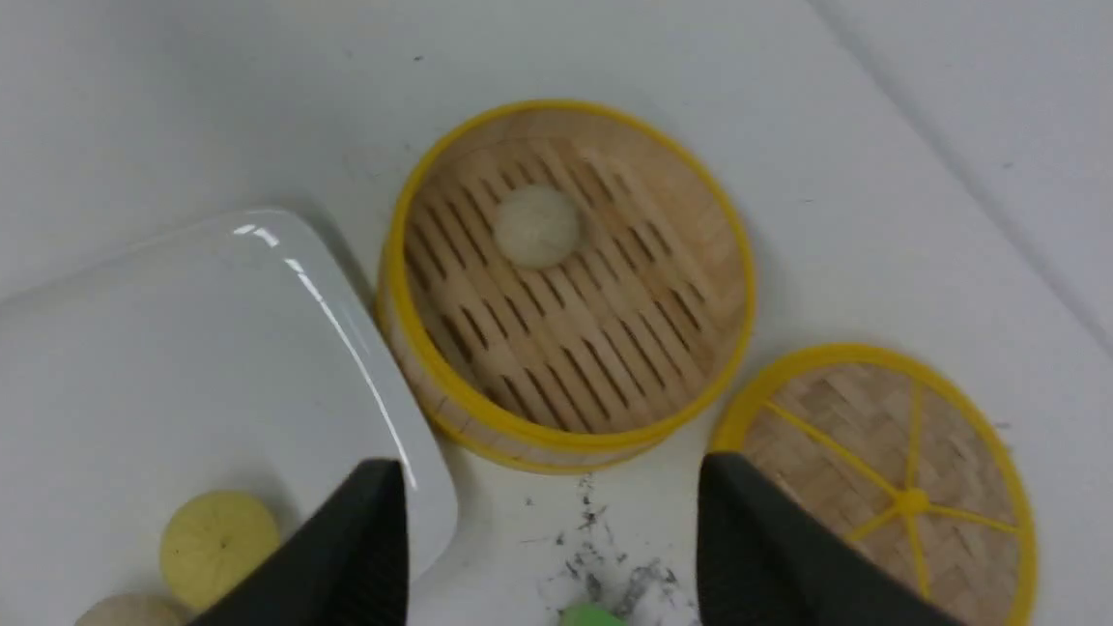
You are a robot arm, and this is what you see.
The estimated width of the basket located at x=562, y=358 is 9 inches.
